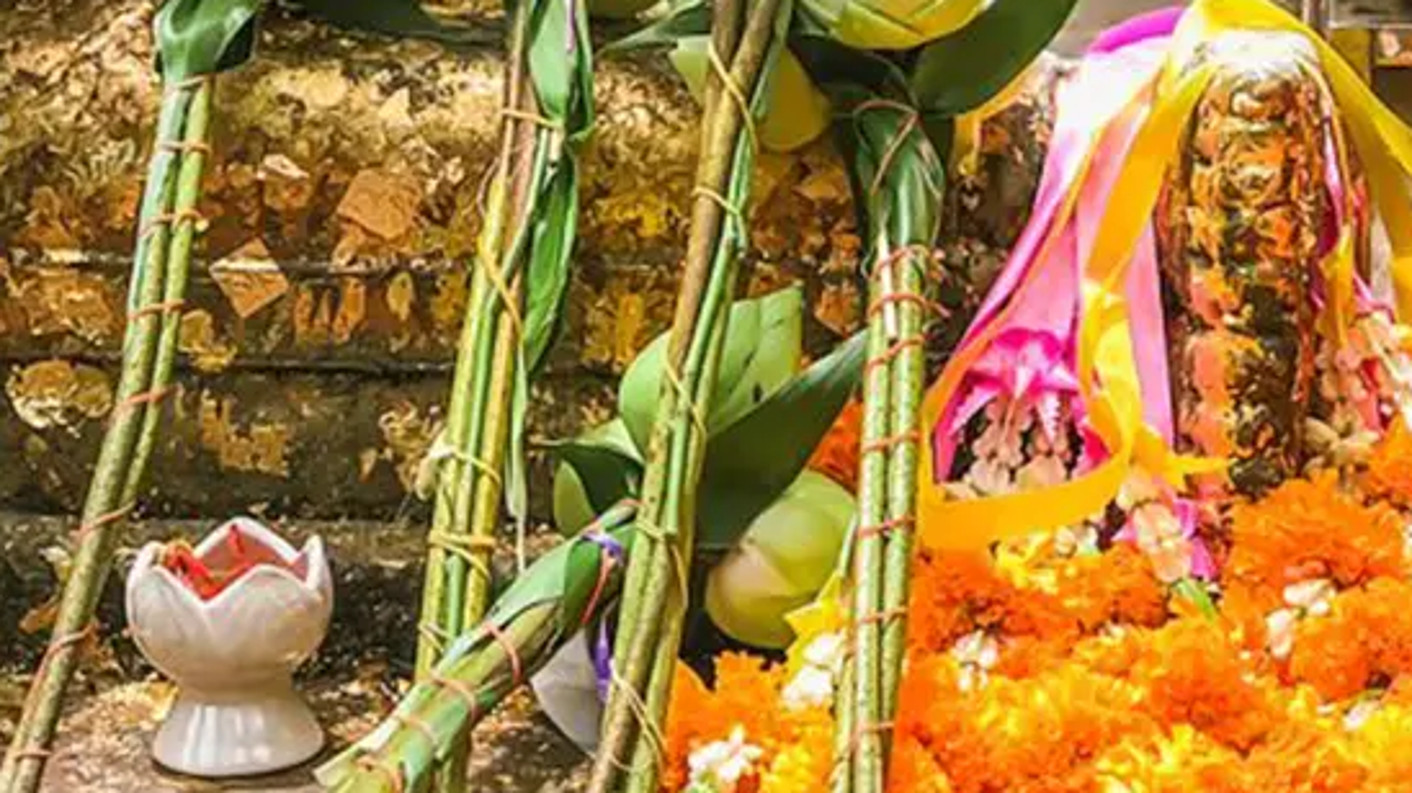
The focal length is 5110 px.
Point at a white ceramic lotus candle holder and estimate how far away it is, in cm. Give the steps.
Location: (233, 647)
Endpoints: (230, 521), (238, 776)
Size in pixels = √((238 - 230)² + (776 - 521)²) = 255 px
Physical size ≈ 5.9 cm
Distance from the camera = focal length × physical size / size in pixels = 5110 × 5.9 / 255 = 118.2 cm
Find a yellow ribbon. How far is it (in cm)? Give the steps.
Location: (1132, 227)
Endpoints: (952, 544), (1356, 70)
Size in pixels = √((1356 - 952)² + (544 - 70)²) = 623 px
Physical size ≈ 14.7 cm
Distance from the camera = focal length × physical size / size in pixels = 5110 × 14.7 / 623 = 120.6 cm
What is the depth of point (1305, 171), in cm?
119.9
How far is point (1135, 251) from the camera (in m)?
1.209
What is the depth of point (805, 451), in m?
1.182
